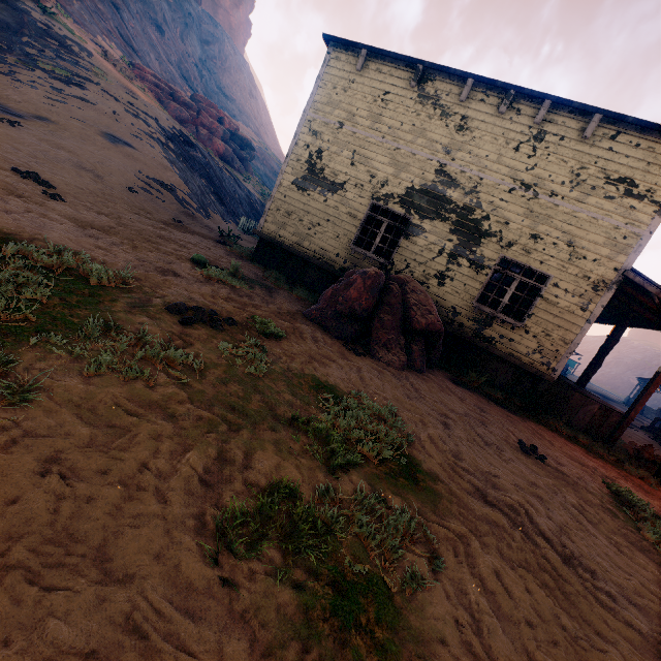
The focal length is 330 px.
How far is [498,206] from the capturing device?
8891 millimetres

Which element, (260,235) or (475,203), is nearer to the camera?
(475,203)

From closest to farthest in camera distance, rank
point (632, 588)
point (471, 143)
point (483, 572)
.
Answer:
point (483, 572)
point (632, 588)
point (471, 143)

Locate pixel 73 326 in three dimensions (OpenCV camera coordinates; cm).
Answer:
(-222, -3, 286)

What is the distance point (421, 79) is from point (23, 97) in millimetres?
15297

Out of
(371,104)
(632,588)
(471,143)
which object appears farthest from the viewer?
(371,104)

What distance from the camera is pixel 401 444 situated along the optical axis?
3.60 meters

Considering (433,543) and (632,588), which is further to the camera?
(632,588)

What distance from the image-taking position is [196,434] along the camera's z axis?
7.59 feet

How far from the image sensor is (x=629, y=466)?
718 centimetres

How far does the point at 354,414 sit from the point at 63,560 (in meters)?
2.64

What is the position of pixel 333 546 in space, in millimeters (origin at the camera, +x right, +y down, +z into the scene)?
(15, 1270, 1940)

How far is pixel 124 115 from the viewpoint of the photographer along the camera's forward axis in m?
17.4

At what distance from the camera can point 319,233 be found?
35.1 ft

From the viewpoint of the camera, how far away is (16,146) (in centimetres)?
908

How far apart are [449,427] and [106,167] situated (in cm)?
1391

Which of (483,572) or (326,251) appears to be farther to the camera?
(326,251)

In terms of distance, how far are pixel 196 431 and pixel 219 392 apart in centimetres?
63

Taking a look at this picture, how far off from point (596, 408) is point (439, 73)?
9871mm

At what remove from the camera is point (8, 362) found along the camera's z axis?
7.02 feet

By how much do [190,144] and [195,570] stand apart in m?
26.9

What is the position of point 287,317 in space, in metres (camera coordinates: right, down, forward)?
(-0.84, -0.25, 6.47)

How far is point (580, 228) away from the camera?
27.2 ft
